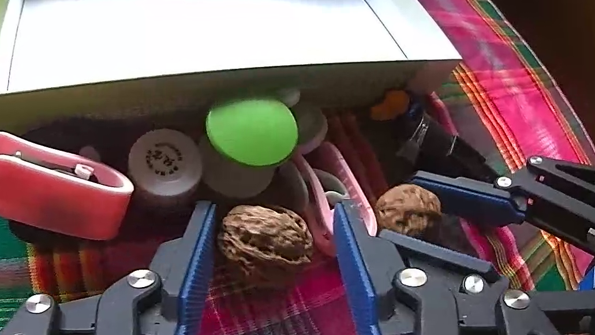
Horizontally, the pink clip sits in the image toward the left.
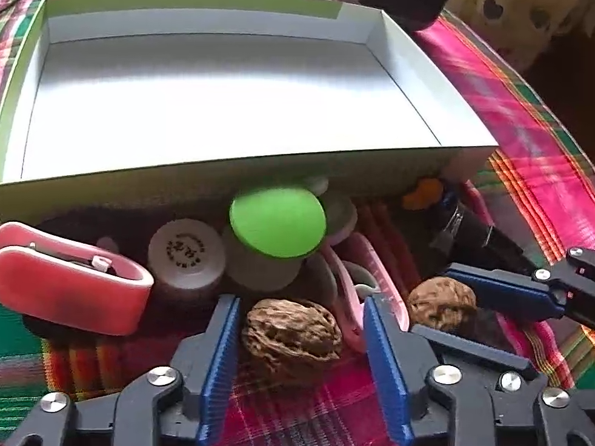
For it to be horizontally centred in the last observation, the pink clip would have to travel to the right.
